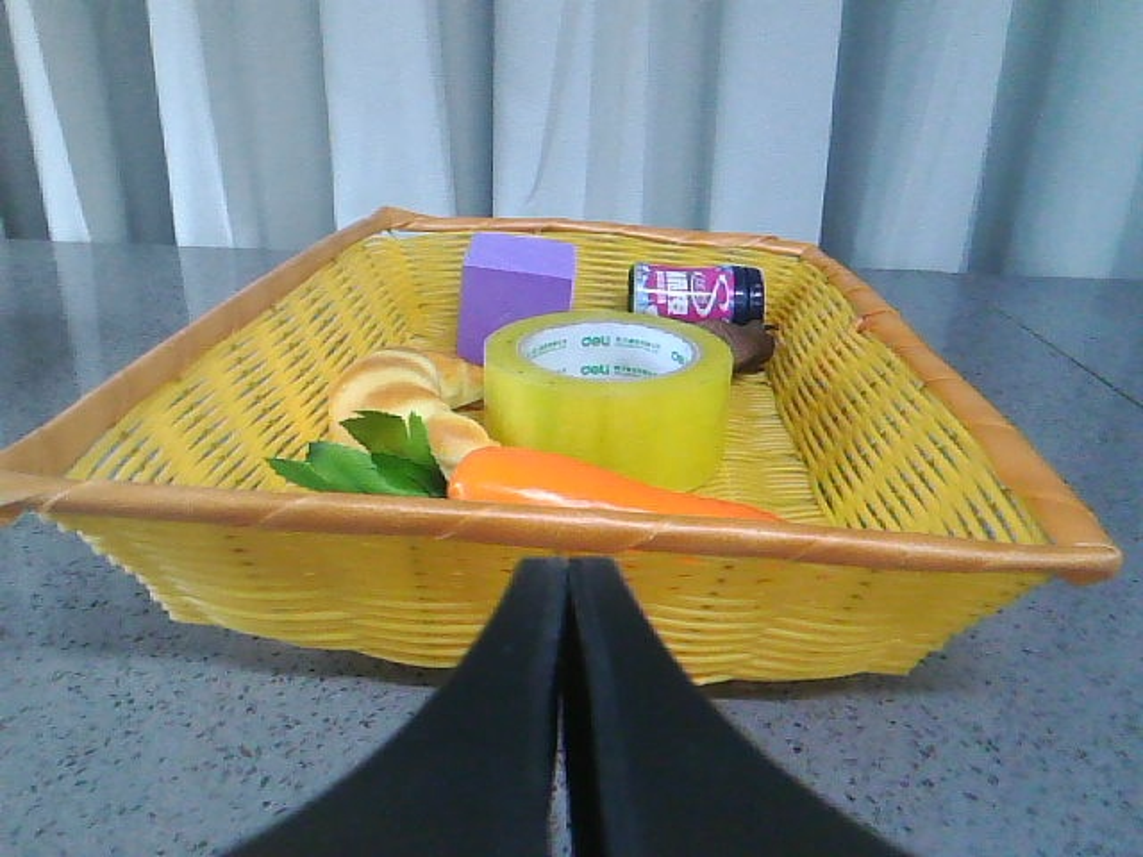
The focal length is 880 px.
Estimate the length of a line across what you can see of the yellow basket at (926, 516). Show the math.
True size ~ 28.1 cm
Edge pixels: (60, 414), (1060, 479)
Apparent size = sqrt((1060 - 60)**2 + (479 - 414)**2) = 1002 px
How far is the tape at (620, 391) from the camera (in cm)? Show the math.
True size ~ 10.1 cm
Edge pixels: (485, 377), (725, 411)
Apparent size = sqrt((725 - 485)**2 + (411 - 377)**2) = 242 px
Distance from the camera = focal length * true size / apparent size = 880 * 10.1 / 242 = 36.7 cm
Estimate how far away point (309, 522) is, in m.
0.209
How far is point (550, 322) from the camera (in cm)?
42.3
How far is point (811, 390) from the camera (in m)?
0.435
